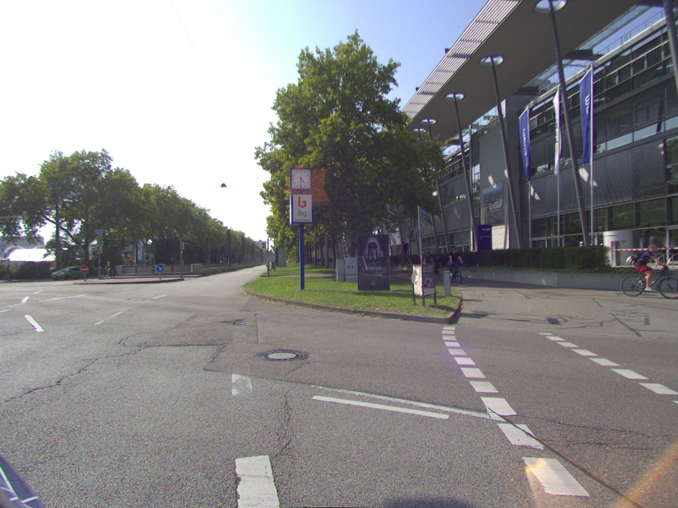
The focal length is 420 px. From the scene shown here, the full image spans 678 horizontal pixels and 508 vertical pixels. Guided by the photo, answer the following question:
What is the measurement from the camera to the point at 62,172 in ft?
185

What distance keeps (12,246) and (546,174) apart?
200 feet

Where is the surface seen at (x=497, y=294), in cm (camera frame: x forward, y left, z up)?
(1670, -621, -152)

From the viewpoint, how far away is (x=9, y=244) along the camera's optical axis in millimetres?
50895

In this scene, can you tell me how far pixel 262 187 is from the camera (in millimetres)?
30414

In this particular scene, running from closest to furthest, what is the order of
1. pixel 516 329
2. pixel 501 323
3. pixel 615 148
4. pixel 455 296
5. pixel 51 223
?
1. pixel 516 329
2. pixel 501 323
3. pixel 455 296
4. pixel 615 148
5. pixel 51 223

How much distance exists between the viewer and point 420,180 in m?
27.8

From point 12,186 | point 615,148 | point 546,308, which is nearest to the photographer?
point 546,308

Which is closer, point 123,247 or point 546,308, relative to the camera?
point 546,308

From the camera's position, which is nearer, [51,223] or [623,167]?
[623,167]

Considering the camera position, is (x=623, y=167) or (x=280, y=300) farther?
(x=623, y=167)

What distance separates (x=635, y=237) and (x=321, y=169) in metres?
23.5

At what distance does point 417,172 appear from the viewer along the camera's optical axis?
2800 cm

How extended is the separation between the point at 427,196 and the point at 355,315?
1942 cm

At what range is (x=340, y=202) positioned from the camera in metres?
28.3

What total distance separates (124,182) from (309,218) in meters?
46.6

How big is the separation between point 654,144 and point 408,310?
1103 inches

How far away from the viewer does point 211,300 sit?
16.1 m

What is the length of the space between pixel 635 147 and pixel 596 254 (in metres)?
17.8

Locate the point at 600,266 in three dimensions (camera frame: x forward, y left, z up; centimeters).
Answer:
(1879, -1148, -55)

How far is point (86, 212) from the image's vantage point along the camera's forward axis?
2338 inches

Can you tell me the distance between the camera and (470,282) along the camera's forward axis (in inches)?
952

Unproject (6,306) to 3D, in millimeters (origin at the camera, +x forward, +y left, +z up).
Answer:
(12723, 10150, -1562)
